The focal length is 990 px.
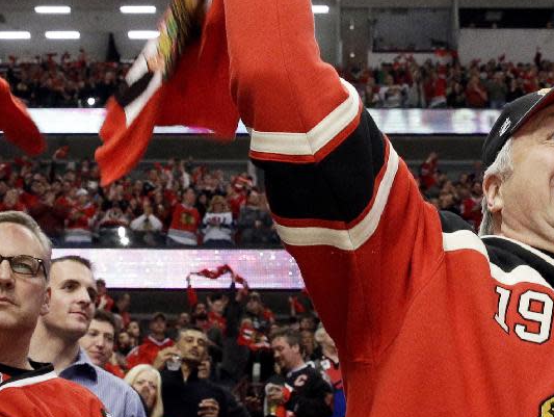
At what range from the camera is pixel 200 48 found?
1.52 m

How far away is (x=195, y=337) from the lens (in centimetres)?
531

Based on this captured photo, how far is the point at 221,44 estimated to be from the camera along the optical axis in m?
1.48

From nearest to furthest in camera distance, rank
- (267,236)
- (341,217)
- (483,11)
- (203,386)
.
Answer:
(341,217) → (203,386) → (267,236) → (483,11)

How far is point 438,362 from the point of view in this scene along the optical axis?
113 centimetres

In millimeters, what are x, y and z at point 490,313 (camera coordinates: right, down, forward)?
(253, 125, 1172)

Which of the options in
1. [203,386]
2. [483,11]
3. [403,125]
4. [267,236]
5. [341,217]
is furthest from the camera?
[483,11]

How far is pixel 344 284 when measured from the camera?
3.69 feet

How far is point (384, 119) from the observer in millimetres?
19728

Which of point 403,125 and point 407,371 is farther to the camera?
point 403,125

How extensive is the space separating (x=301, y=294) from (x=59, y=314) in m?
12.1

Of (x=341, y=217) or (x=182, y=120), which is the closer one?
(x=341, y=217)

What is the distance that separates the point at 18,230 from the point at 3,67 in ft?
68.8

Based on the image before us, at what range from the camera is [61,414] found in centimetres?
214

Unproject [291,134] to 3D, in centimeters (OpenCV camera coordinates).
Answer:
(2, -8, 106)

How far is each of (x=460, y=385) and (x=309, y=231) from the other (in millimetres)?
250

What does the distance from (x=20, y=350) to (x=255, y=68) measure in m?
1.39

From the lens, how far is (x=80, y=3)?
23.6m

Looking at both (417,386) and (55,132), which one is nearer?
(417,386)

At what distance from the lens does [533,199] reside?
1.44 meters

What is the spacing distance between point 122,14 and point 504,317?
927 inches

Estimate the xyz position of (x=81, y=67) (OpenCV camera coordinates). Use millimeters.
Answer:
(-4344, -3127, 22069)

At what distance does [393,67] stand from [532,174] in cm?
2025
